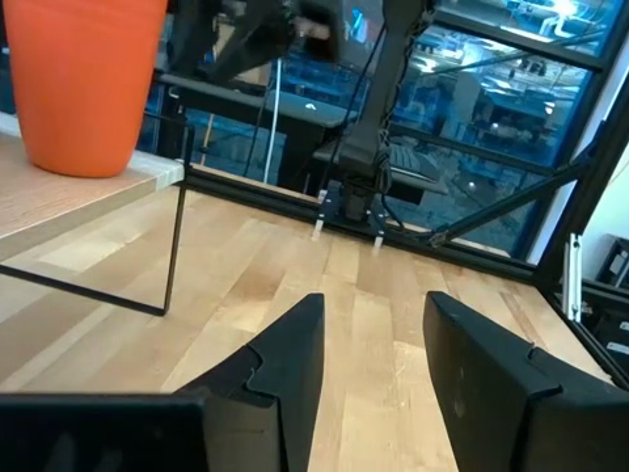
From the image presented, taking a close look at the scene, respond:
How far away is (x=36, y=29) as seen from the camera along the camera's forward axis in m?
0.24

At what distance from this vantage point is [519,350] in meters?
0.07

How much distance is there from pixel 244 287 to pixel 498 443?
455mm

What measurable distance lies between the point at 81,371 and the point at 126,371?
3.1 cm

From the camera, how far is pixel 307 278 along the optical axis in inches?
22.40

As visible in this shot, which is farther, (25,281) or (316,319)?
(25,281)

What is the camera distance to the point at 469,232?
88.9cm

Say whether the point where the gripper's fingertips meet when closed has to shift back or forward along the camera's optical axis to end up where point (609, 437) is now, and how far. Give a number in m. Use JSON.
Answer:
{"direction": "back", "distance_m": 0.068}

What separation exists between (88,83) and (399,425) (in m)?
0.34

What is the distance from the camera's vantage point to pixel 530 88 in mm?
3573

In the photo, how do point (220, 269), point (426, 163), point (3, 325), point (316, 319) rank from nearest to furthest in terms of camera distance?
point (316, 319) < point (3, 325) < point (220, 269) < point (426, 163)

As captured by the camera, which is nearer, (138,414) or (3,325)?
(138,414)

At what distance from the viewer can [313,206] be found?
0.82 m

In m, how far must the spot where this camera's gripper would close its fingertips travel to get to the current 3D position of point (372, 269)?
0.55

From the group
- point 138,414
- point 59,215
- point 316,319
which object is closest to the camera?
point 138,414

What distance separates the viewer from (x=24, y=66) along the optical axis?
248 mm

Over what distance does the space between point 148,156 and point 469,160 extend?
384.9 cm

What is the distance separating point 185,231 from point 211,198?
0.552 feet

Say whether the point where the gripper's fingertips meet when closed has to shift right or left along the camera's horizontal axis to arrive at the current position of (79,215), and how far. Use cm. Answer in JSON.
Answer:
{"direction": "left", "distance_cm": 14.0}

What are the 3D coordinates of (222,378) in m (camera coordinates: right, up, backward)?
(-0.014, -0.022, -0.065)

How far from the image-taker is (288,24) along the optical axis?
0.35 meters

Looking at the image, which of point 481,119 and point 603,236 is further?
point 481,119

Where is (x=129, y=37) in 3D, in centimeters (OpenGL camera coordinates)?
(-10.6, 11.4, -24.8)

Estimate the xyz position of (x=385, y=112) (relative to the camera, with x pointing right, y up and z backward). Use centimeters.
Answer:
(11.7, 20.1, -68.6)

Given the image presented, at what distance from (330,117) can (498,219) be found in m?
0.60

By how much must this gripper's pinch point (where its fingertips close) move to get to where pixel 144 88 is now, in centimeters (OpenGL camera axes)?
(-12.4, 11.5, -16.8)

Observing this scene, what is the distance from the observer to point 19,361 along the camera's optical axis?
12.59 inches
